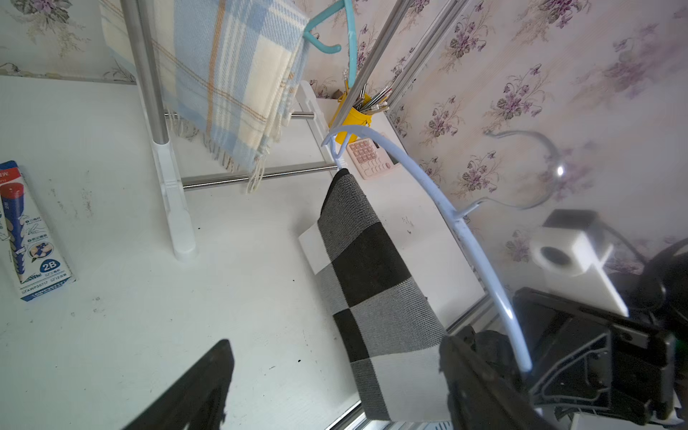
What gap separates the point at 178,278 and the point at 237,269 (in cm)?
8.8

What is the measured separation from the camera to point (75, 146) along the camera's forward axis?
0.403 meters

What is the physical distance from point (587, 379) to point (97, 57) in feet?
2.684

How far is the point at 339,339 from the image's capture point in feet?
1.514

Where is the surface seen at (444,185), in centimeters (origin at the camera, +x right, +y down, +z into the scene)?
(37.1, -9.0, 85.2)

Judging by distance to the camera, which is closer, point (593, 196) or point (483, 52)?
point (593, 196)

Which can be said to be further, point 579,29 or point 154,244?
point 579,29

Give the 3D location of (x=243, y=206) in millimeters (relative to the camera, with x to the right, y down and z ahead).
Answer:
(-195, -10, 486)

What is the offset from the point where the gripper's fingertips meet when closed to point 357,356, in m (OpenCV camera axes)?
(0.028, 0.162, 0.282)

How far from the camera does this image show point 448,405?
92 mm

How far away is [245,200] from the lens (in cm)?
49.4

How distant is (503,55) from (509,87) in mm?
83

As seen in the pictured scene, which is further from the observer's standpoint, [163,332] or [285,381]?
[285,381]

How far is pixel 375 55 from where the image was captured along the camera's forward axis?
450 millimetres

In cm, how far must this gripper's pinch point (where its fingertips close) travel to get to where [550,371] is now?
19.5

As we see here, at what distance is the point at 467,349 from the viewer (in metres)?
0.082

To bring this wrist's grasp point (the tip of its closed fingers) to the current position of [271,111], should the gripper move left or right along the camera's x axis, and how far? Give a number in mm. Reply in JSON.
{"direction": "left", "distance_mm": 87}

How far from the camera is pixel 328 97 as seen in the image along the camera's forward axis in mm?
811

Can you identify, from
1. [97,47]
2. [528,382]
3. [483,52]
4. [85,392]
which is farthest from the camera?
[483,52]

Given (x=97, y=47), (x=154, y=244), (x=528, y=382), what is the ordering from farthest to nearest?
(x=97, y=47), (x=154, y=244), (x=528, y=382)

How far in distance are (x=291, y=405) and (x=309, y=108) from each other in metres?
0.616

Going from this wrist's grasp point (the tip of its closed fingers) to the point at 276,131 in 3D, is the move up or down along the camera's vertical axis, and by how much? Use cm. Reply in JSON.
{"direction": "up", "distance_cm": 15.2}

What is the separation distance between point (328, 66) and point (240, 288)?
62.0 centimetres

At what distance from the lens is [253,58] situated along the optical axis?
0.888ft

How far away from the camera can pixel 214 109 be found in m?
0.337

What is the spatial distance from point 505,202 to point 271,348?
724 millimetres

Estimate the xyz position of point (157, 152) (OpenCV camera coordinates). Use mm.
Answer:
(-313, -96, 413)
